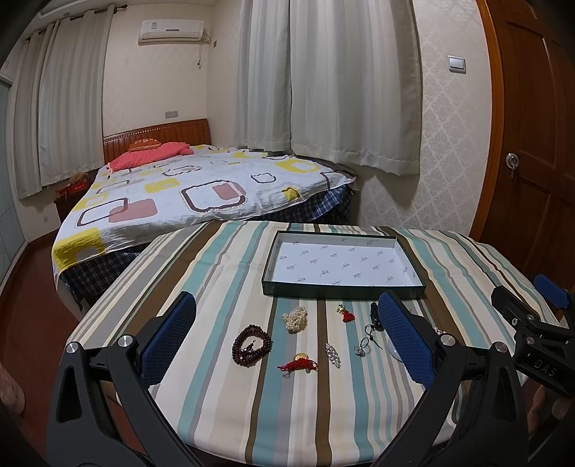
Q: Do you think the spot at column 394, row 405 or the spot at column 382, row 149 is closer to the camera?
A: The spot at column 394, row 405
Q: distance from camera to the spot at column 443, row 198 in cm?
A: 86.8 centimetres
Q: Which has more distance from the camera: the spot at column 208, row 172 or the spot at column 267, row 307?
A: The spot at column 208, row 172
Q: camera to the spot at column 324, row 88 distance pls
[cm]
A: 103.2 centimetres
Q: What's the camera's distance to the spot at column 354, row 135 in cm?
A: 106.1 centimetres
Q: How far apart are the spot at column 382, row 149 and the spot at column 354, row 135 in real space, point to point in cm?
A: 17.9 centimetres
